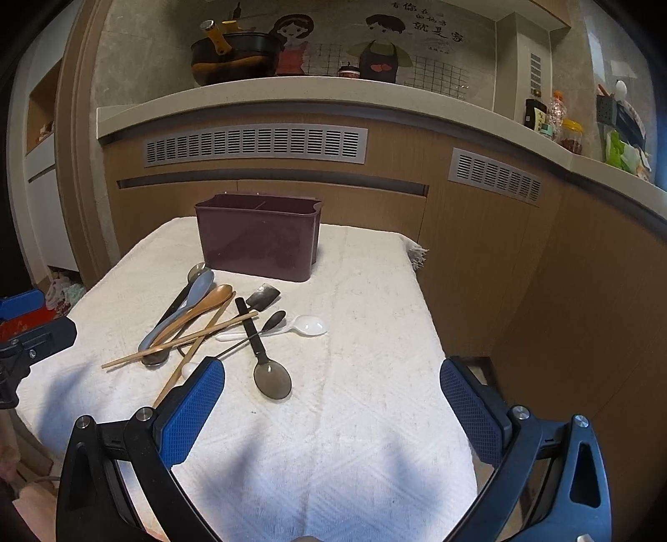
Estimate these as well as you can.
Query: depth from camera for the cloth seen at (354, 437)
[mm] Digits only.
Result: 188
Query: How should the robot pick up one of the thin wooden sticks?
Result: Grip it gently near its middle.
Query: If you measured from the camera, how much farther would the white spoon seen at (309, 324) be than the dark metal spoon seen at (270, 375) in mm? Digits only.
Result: 67
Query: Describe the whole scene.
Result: A table with a white covering holds a pile of spoons and wooden sticks next to a dark purple container. Behind it are wood-coloured panels with vents, below a counter with a pan and some bottles on it. Black gripper fingers with blue pads are visible at the bottom of the view.
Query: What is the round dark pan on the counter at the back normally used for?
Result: Cooking food.
